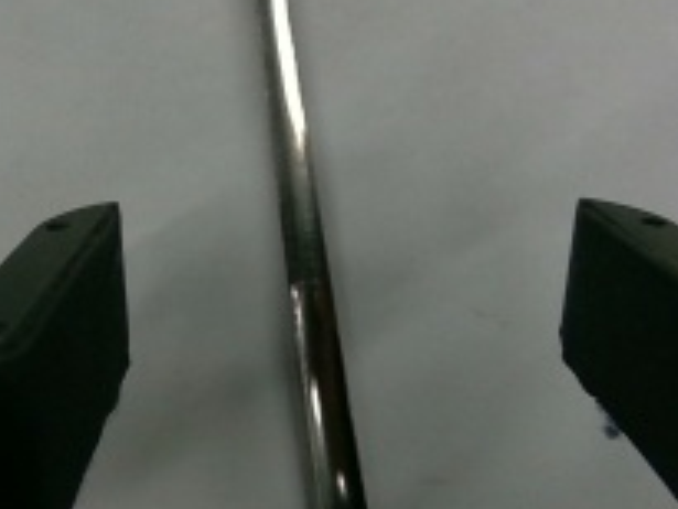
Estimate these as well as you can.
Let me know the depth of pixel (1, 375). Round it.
6 cm
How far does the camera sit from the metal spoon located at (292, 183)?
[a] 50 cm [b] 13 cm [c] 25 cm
[b]
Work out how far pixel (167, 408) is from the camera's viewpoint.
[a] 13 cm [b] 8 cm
[a]
